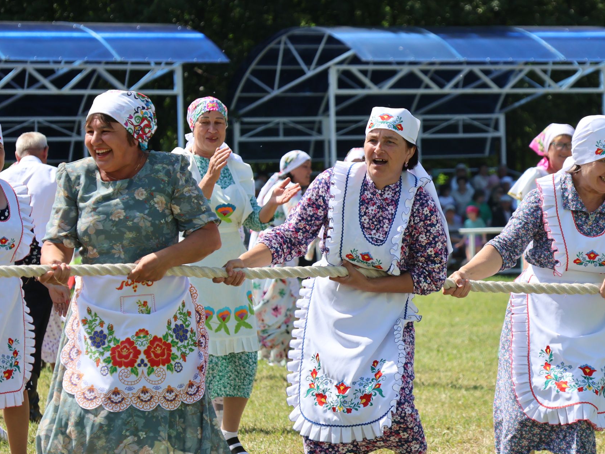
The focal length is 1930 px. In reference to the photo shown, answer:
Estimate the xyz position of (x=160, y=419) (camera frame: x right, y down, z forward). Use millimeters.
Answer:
(-578, 786, 7888)

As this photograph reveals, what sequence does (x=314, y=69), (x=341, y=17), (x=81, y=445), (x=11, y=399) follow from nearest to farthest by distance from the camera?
(x=81, y=445), (x=11, y=399), (x=314, y=69), (x=341, y=17)

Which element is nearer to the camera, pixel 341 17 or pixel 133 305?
pixel 133 305

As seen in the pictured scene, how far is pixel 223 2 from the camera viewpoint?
147 feet

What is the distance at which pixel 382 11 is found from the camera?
4784 cm

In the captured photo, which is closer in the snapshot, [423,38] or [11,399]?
[11,399]

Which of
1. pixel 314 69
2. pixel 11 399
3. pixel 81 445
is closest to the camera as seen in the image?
pixel 81 445

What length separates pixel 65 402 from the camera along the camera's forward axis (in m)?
7.88

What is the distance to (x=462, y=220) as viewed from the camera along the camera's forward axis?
120 ft

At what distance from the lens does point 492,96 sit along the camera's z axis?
1731 inches

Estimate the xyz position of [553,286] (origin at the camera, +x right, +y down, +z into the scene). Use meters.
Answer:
(1.11, 0.26, 8.56)

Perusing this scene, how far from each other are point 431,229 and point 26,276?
1761mm

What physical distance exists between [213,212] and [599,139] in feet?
5.80

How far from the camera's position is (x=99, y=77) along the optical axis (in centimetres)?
4240

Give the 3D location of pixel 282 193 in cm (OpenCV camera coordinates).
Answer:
(-11, -19, 1094)

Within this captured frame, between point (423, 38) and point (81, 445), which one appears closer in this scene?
point (81, 445)

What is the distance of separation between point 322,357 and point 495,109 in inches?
1434

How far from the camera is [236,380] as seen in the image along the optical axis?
1177 cm

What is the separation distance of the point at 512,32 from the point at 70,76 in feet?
30.6

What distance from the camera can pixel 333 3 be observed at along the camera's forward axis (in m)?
47.4

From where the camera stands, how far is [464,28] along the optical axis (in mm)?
36432

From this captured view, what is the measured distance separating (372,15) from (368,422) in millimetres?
40748

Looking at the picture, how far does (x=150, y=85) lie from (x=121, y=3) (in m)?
4.05
